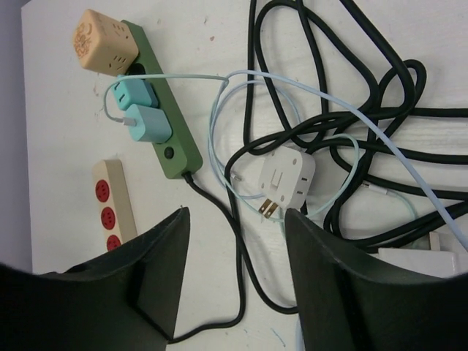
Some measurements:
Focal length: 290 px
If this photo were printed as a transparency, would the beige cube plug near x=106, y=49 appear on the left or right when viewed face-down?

Right

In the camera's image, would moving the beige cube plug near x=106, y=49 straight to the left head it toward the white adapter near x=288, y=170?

No

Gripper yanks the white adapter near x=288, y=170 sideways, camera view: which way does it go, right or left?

Left

